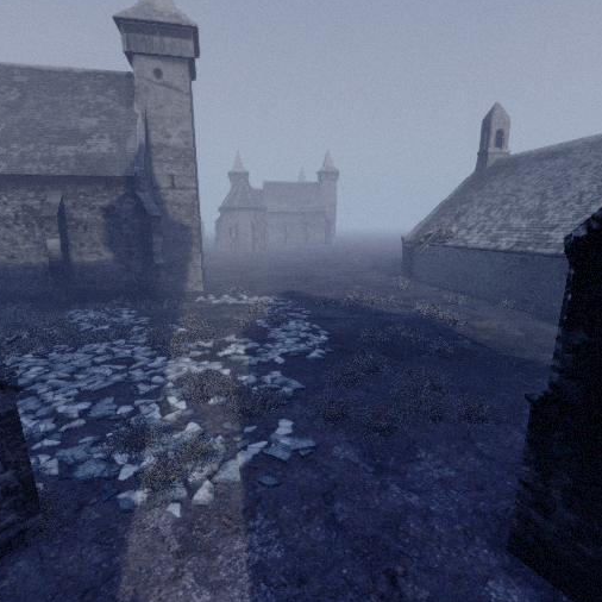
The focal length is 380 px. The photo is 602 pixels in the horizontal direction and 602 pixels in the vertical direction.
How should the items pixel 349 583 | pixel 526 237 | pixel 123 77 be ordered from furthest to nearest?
pixel 123 77, pixel 526 237, pixel 349 583

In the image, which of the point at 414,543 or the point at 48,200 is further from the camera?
the point at 48,200

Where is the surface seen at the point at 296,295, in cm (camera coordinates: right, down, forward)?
(-25, -29, 2346)

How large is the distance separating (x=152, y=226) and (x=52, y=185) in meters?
5.61

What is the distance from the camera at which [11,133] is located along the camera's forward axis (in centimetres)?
2077

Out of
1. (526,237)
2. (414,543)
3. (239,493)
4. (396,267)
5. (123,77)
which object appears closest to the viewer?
(414,543)

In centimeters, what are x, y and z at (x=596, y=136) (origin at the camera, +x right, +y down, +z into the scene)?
(1682, -934, 2167)

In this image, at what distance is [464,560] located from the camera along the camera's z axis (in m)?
4.79

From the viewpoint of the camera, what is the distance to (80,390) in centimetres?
1010

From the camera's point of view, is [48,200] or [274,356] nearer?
[274,356]

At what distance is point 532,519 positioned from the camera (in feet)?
15.1

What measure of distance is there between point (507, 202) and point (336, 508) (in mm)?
23353

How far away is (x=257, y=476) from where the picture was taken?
6.52m

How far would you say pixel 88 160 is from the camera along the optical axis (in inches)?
820

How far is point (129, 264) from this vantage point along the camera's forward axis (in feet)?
72.2

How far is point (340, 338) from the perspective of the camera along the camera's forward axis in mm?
14483

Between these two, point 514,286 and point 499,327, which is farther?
point 514,286

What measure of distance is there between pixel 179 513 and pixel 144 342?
30.9 feet

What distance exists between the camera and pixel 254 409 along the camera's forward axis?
8.26 meters

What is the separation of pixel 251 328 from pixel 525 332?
1102 centimetres

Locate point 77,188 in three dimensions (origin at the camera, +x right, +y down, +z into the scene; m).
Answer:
(-12.00, -6.01, 20.78)

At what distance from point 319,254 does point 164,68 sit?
120 feet

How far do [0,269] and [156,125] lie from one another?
1180 cm
